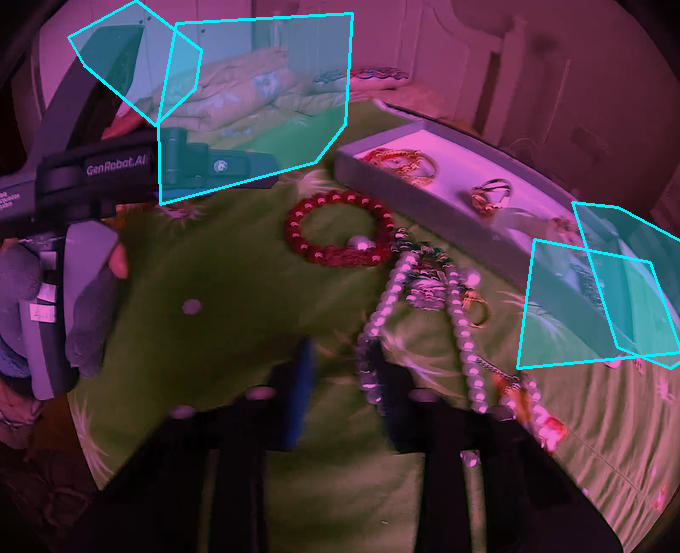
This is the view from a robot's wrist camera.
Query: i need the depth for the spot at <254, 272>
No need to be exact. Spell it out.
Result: Sixteen centimetres.
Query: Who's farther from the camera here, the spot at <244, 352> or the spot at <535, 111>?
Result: The spot at <535, 111>.
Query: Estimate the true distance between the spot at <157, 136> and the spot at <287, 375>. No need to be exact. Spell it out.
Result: Nine centimetres.
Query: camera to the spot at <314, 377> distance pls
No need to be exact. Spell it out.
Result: Twelve centimetres.
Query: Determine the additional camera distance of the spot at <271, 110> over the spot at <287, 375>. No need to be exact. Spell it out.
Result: Seventy-eight centimetres.
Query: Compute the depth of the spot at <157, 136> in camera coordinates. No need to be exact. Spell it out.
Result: Six centimetres.
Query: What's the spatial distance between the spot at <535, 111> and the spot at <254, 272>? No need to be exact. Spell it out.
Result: One hundred six centimetres.
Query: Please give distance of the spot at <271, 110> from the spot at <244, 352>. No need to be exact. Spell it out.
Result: One hundred six centimetres.
